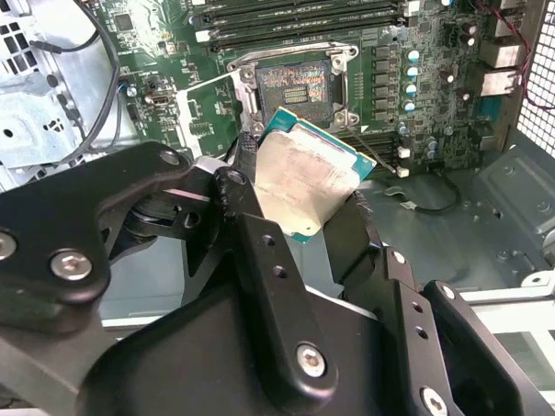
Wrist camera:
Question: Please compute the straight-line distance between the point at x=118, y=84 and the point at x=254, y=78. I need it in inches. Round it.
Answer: 4

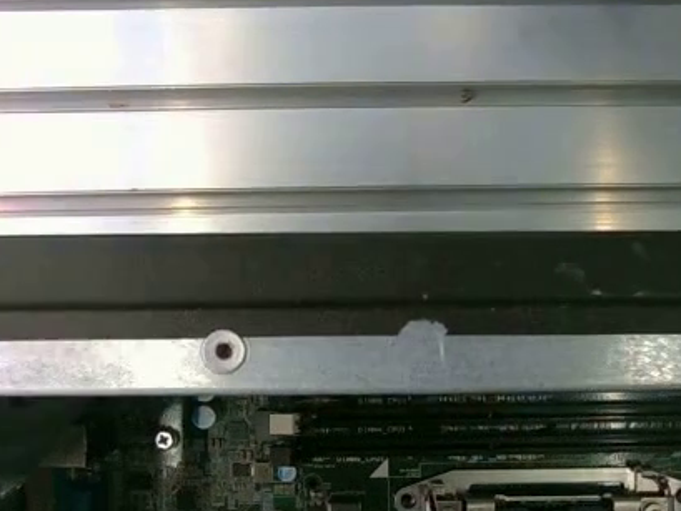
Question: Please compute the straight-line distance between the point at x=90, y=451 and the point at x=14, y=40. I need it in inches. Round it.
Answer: 6

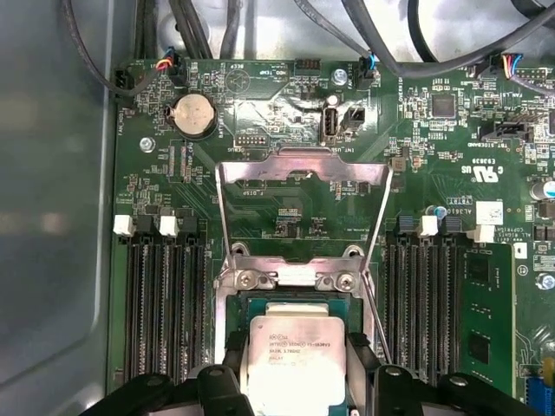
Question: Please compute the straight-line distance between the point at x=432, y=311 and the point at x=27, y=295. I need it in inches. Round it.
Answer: 7

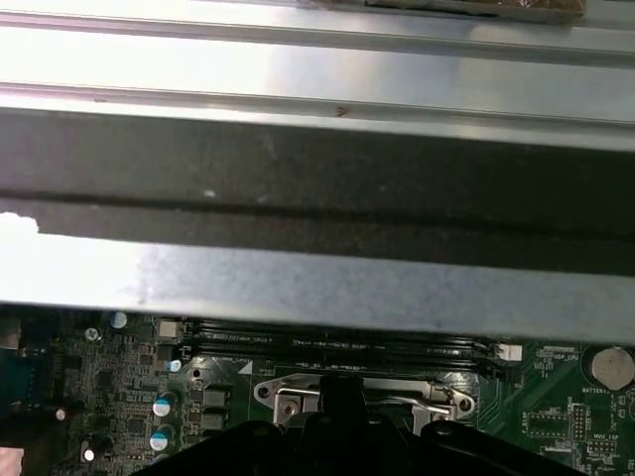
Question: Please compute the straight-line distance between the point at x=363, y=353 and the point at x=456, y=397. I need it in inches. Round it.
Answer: 2

